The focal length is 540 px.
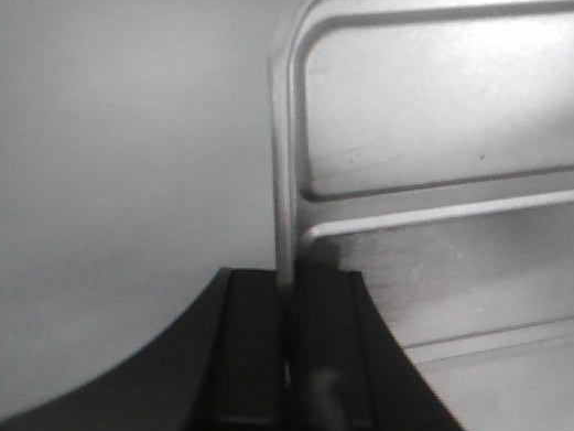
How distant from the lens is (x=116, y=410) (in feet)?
0.206

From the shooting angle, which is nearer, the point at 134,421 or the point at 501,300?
the point at 134,421

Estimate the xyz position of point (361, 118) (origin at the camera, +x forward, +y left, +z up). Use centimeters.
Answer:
(12.7, -1.8, 2.3)

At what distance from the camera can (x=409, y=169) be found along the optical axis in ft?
0.444

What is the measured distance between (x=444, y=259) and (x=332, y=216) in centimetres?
3.3

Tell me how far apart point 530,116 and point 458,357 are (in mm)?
71

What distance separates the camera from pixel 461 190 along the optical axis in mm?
139

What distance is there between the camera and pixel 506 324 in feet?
0.513

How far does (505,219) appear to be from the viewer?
145 mm

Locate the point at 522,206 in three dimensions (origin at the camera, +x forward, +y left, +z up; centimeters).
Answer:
(14.3, -6.1, 0.2)

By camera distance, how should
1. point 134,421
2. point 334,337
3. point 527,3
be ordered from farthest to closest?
point 527,3
point 334,337
point 134,421

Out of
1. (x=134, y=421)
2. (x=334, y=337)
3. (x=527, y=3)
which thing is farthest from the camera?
(x=527, y=3)

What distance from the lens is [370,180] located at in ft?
0.431

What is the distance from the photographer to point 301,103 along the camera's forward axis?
0.124m

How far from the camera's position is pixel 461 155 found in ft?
0.451

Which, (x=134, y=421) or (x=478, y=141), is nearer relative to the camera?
(x=134, y=421)

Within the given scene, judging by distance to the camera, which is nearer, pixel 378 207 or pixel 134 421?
pixel 134 421

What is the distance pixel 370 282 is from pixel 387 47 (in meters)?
0.058

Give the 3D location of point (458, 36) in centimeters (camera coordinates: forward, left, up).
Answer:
(12.8, -4.1, 4.2)

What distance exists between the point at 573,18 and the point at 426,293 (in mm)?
77

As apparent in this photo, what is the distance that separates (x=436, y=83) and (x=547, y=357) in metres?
0.094

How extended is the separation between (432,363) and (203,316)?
91 mm

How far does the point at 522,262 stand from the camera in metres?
0.147
